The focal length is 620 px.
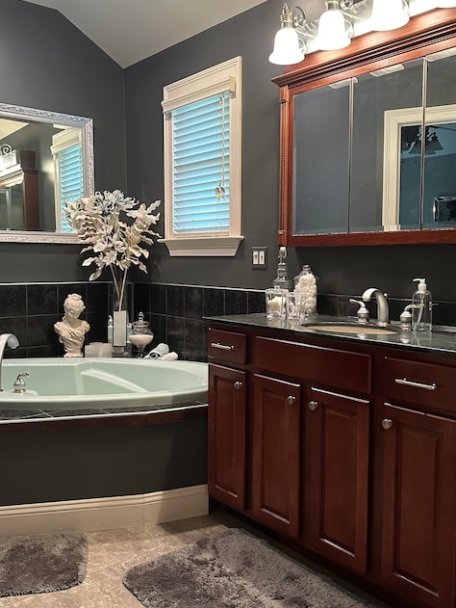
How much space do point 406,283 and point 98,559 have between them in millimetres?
1662

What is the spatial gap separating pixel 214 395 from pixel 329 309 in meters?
0.69

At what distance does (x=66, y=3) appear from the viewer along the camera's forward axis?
150 inches

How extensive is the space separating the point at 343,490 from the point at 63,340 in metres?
2.32

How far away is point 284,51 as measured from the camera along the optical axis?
9.11 ft

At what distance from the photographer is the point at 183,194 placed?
382 centimetres

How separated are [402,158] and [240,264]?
117 cm

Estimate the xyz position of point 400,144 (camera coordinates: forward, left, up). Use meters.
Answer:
(2.53, -0.71, 0.66)

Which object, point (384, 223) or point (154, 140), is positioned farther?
point (154, 140)

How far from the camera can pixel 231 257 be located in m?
3.49

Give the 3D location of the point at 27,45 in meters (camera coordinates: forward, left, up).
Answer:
(3.81, 1.25, 1.61)

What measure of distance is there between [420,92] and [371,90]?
251mm

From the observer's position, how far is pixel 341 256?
286 centimetres

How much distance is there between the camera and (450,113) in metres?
2.34

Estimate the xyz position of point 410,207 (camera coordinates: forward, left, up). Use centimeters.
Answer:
(247, -73, 39)

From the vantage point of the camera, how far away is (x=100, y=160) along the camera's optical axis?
4178mm

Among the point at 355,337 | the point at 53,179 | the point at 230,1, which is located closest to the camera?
the point at 355,337

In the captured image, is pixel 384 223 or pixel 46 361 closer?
pixel 384 223

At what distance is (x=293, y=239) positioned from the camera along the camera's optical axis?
116 inches

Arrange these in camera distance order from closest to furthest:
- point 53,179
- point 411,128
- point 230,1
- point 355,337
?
point 355,337
point 411,128
point 230,1
point 53,179

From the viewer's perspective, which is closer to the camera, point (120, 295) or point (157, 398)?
point (157, 398)

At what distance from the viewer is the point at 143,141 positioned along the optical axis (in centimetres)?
413

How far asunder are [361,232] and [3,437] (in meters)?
1.74
